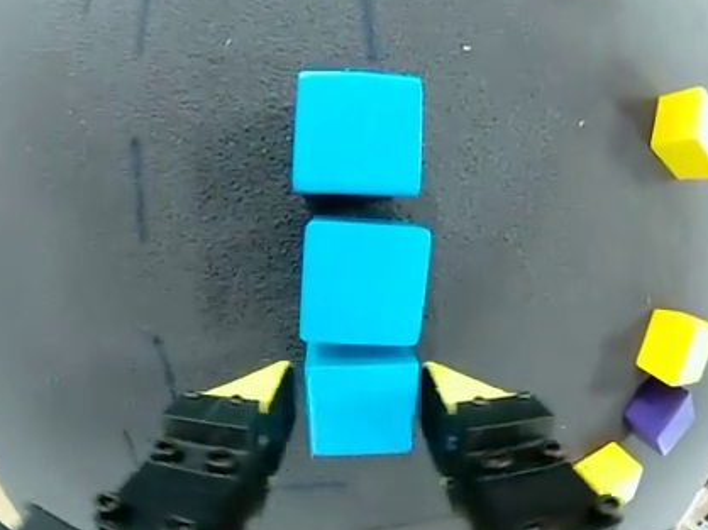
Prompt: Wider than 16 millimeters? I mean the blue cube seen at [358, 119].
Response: Yes.

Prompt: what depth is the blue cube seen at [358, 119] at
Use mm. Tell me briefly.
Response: About 81 millimeters.

